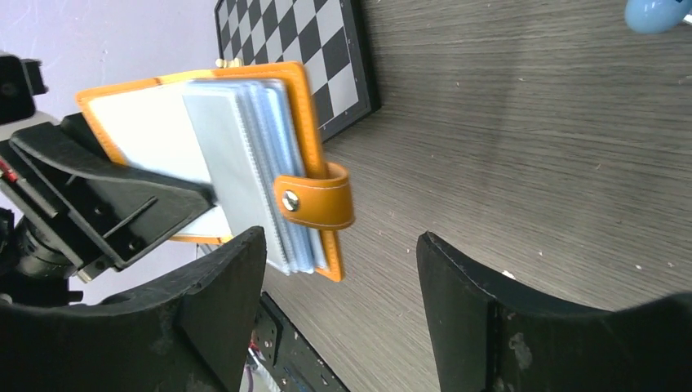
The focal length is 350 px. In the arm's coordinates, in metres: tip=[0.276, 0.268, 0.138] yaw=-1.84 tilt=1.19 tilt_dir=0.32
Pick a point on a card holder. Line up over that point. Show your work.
Card holder: at (313, 202)
Going straight down, the gripper lands at: (499, 225)
Error right in the picture ≈ -0.004 m
Error up in the picture ≈ 0.014 m
Picture right, in the arm's axes = (cos(yaw), sin(yaw)) = (cos(-1.84), sin(-1.84)) = (-0.266, -0.964)
Picture up, in the arm's axes = (-sin(yaw), cos(yaw)) = (0.964, -0.266)
Move = error right × picture right + error up × picture up = -0.004 × (-0.266, -0.964) + 0.014 × (0.964, -0.266) = (0.015, 0.000) m
Goal = tip + move = (0.276, 0.268) + (0.015, 0.000) = (0.291, 0.268) m
Length of the move = √(0.015² + 0.000²) = 0.015 m
Lined up before moving (within 0.02 m)? 0.015 < 0.02, so yes
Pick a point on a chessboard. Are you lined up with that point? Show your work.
Chessboard: at (308, 32)
Going straight down, the gripper lands at: (499, 225)
Error right in the picture ≈ -0.184 m
Error up in the picture ≈ 0.181 m
Picture right, in the arm's axes = (cos(yaw), sin(yaw)) = (cos(-1.84), sin(-1.84)) = (-0.266, -0.964)
Picture up, in the arm's axes = (-sin(yaw), cos(yaw)) = (0.964, -0.266)
Move = error right × picture right + error up × picture up = -0.184 × (-0.266, -0.964) + 0.181 × (0.964, -0.266) = (0.223, 0.129) m
Goal = tip + move = (0.276, 0.268) + (0.223, 0.129) = (0.499, 0.397) m
Length of the move = √(0.223² + 0.129²) = 0.258 m
Lined up (within 0.02 m)? 0.258 ≥ 0.02, so no
